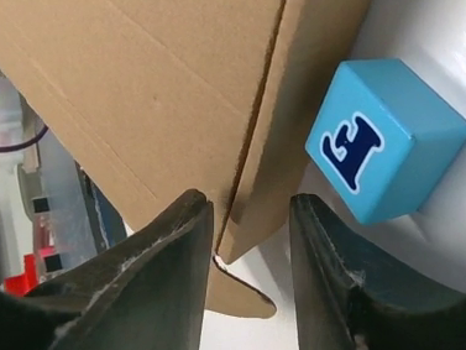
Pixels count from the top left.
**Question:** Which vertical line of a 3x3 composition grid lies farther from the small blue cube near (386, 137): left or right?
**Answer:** left

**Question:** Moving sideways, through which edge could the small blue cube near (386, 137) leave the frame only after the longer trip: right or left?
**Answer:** left

